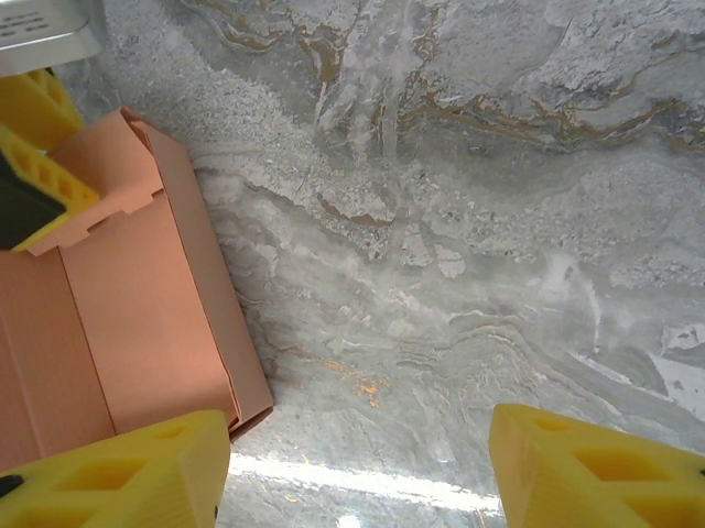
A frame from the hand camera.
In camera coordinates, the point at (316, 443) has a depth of 21.2cm.
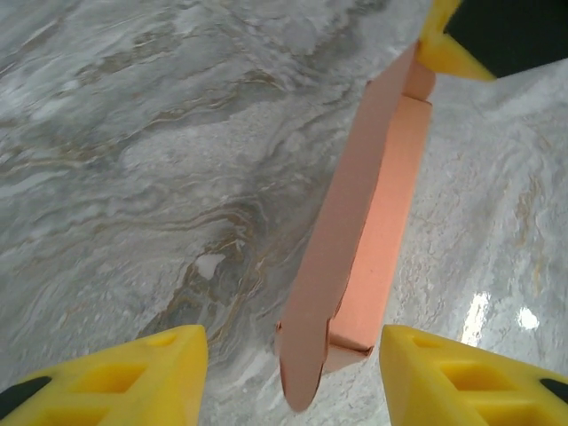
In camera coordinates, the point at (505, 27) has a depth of 13.6cm.
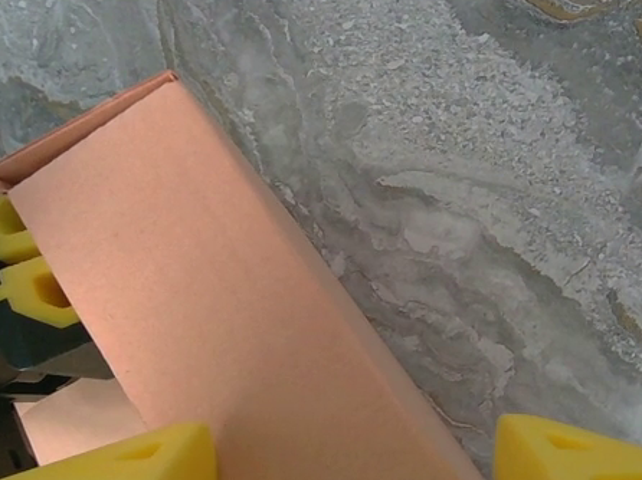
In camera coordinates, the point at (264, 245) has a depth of 9.7cm.
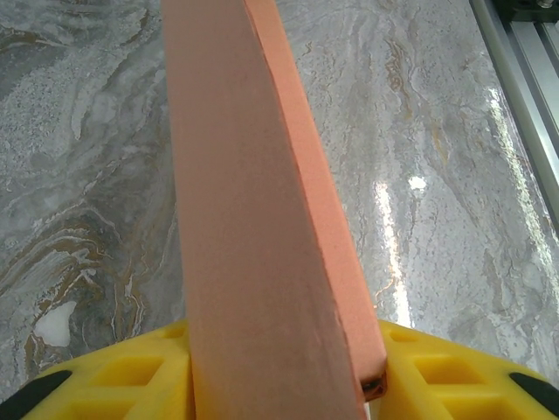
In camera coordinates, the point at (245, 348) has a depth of 6.8cm.
